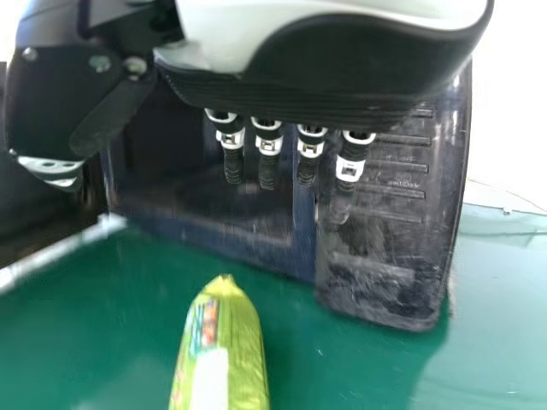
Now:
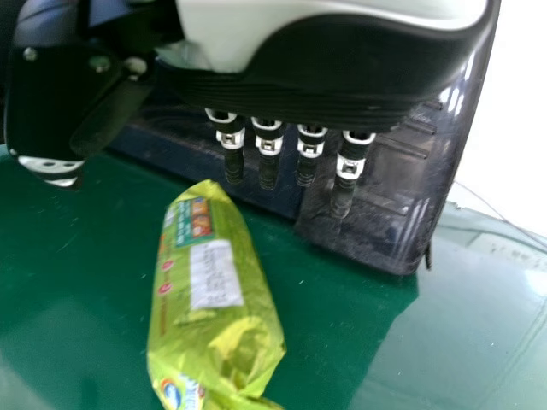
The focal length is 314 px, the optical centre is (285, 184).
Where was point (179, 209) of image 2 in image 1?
[195, 314]
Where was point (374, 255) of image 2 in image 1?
[391, 317]
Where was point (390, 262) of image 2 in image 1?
[407, 322]
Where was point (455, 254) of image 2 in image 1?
[493, 282]
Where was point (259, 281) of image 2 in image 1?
[250, 385]
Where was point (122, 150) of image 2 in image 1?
[161, 232]
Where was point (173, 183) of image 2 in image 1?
[209, 258]
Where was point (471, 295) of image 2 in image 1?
[502, 335]
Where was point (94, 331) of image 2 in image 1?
out of view
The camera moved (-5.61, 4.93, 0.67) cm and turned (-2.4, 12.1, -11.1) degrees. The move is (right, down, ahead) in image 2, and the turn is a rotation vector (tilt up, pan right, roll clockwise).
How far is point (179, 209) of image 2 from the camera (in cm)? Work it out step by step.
Match in image 1: (195, 314)
Lens distortion: too large to triangulate
Estimated depth ≈ 17.6 cm
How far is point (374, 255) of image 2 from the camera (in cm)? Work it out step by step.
Match in image 1: (391, 317)
Lens distortion: too large to triangulate
Estimated depth ≈ 23.5 cm
